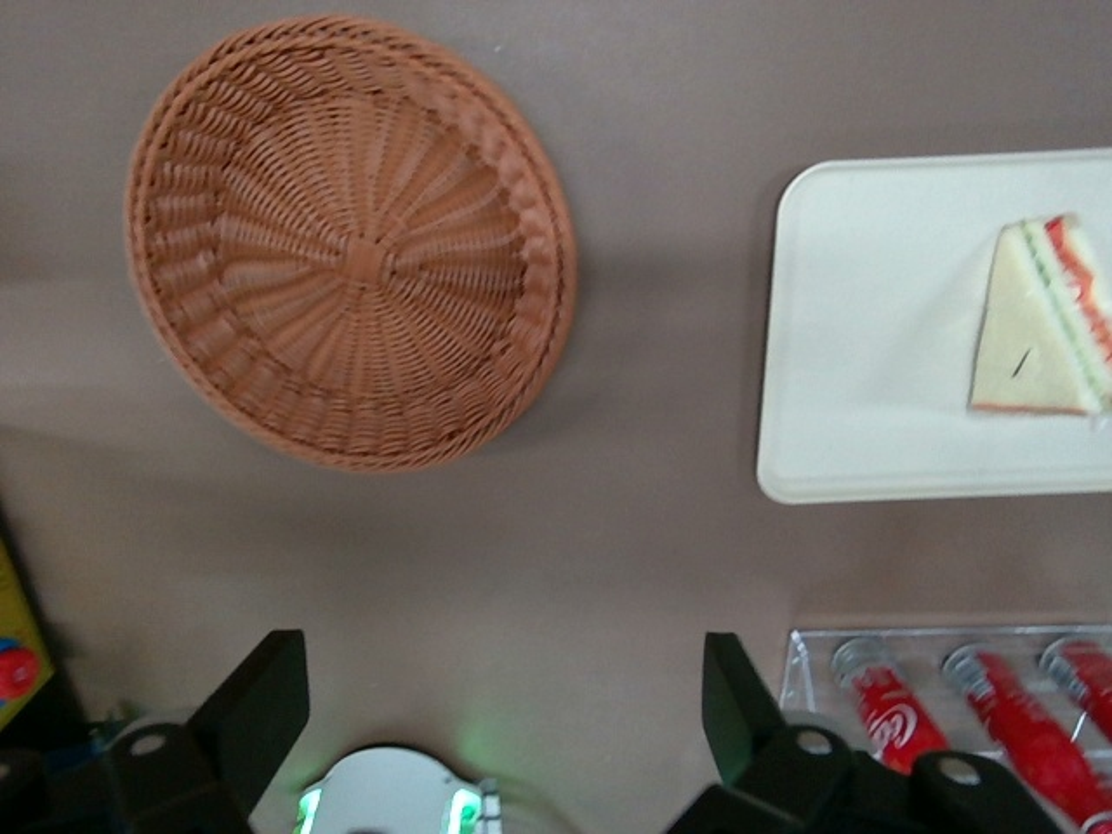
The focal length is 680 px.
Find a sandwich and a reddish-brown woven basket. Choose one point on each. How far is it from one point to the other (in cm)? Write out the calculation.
Sandwich: at (1041, 332), depth ≈ 44.7 cm
Reddish-brown woven basket: at (348, 242), depth ≈ 46.9 cm
Offset in the image plane ≈ 47.4 cm
Depth offset = 46.9 − 44.7 = 2.2 cm
Total distance = √(offset in the image plane² + depth offset²) = √(47.4² + 2.2²) = 47.5 cm
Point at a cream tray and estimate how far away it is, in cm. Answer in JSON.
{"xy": [869, 348], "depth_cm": 51.4}
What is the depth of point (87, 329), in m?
0.512
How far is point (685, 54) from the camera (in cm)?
43.6
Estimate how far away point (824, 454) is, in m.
0.551
